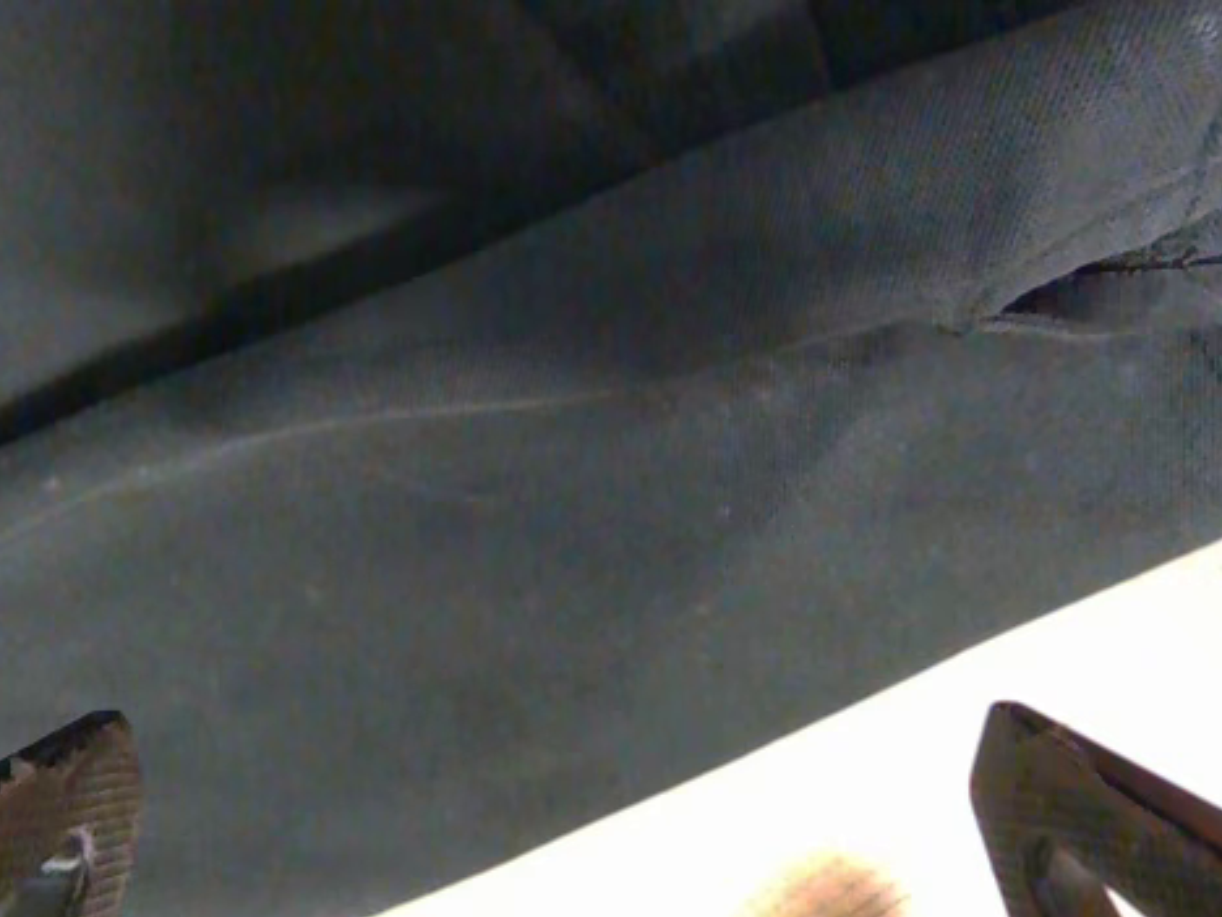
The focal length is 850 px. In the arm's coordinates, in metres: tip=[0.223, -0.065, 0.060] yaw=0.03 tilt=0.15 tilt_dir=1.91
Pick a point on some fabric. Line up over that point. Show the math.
Fabric: pixel (466, 552)
Going straight down, the gripper lands at: (567, 539)
Error right in the picture ≈ -0.020 m
Error up in the picture ≈ -0.003 m
Picture right, in the arm's axes = (cos(yaw), sin(yaw)) = (cos(0.03), sin(0.03)) = (1.000, 0.030)
Picture up, in the arm's axes = (-sin(yaw), cos(yaw)) = (-0.030, 1.000)
Move = error right × picture right + error up × picture up = -0.020 × (1.000, 0.030) + (-0.003) × (-0.030, 1.000) = (-0.020, -0.004) m
Target = tip + move = (0.223, -0.065) + (-0.020, -0.004) = (0.203, -0.069) m
Distance to move = √((-0.020)² + (-0.004)²) = 0.02040 m
Lined up before the move (within 0.02 m)? 0.02040 ≥ 0.02, so no
